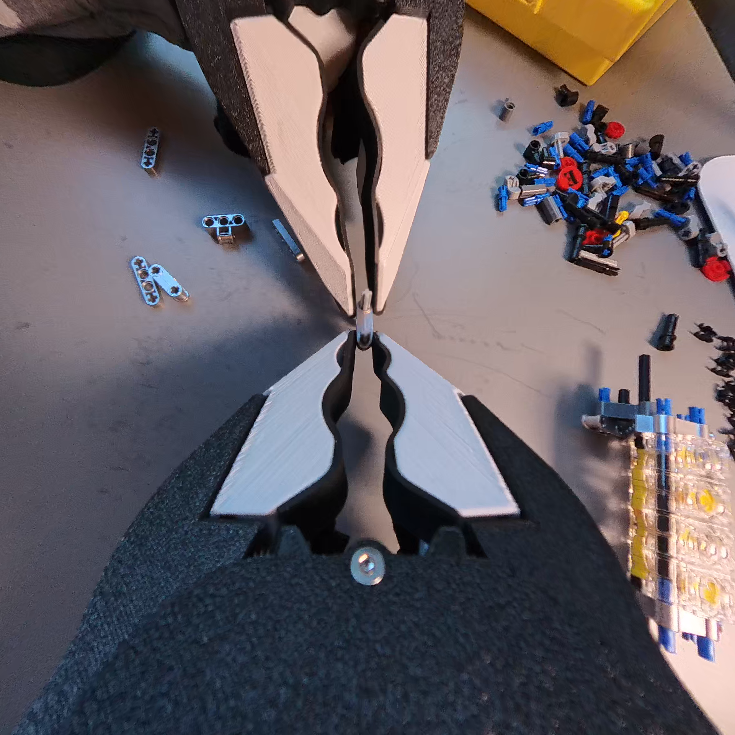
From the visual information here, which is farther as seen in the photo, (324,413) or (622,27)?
(622,27)

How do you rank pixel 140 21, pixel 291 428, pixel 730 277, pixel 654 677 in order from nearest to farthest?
pixel 654 677, pixel 291 428, pixel 140 21, pixel 730 277

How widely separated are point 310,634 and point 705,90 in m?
0.41

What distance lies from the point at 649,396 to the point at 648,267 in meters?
0.09

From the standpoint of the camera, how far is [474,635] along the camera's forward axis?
4.4cm

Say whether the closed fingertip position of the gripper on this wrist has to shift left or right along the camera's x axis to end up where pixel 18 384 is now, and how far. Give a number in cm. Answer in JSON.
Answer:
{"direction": "left", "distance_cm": 17.7}

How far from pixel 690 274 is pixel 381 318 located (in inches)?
7.84

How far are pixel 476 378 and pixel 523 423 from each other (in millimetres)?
35

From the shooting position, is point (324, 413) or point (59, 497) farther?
point (59, 497)

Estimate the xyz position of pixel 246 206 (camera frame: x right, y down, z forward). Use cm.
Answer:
(-7.4, -9.9, 18.8)

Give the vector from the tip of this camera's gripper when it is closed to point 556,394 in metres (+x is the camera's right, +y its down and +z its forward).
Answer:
(0.105, 0.029, 0.019)

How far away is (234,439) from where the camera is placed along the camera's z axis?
80mm

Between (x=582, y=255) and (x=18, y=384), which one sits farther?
(x=582, y=255)

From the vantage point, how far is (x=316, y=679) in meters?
0.04

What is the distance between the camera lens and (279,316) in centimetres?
17.3

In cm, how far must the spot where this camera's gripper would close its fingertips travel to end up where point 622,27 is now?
24.2

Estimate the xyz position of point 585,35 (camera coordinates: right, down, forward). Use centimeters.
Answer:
(13.9, -21.2, 19.7)

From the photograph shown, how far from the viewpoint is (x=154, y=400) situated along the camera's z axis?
0.16 metres

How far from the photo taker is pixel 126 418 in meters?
0.15

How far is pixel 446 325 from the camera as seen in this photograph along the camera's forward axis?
0.18 metres

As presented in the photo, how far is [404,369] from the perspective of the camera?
0.11m

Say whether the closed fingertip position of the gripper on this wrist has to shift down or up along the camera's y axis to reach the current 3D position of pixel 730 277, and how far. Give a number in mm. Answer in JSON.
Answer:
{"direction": "up", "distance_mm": 42}

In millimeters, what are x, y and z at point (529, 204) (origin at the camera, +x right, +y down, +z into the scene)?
(104, -104, 197)

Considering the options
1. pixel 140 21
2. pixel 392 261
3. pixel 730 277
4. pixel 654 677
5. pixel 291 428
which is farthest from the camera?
pixel 730 277

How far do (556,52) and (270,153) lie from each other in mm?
252

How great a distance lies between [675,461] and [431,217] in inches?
6.80

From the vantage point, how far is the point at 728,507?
11.9cm
